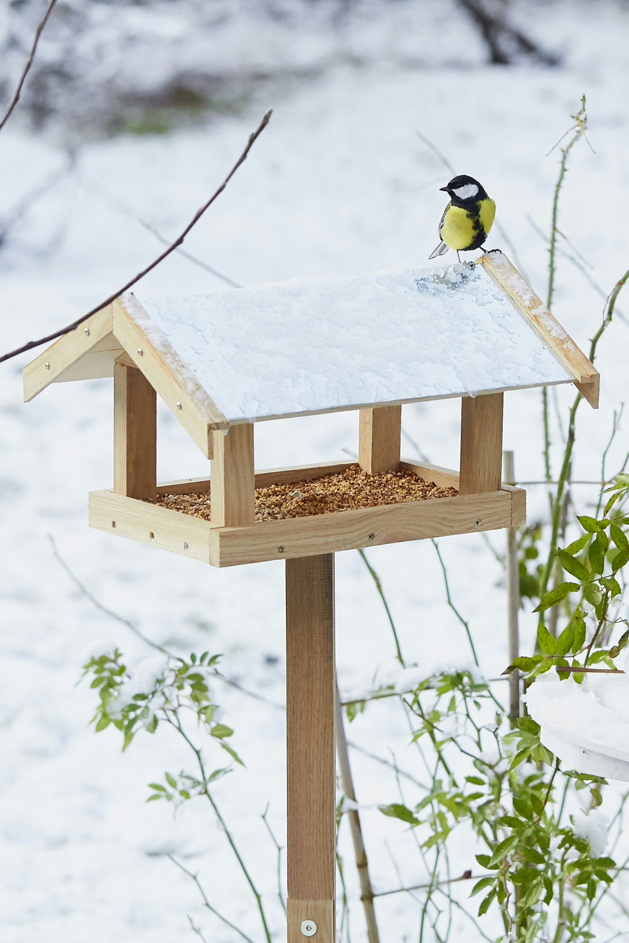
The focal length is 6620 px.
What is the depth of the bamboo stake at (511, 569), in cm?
869.1
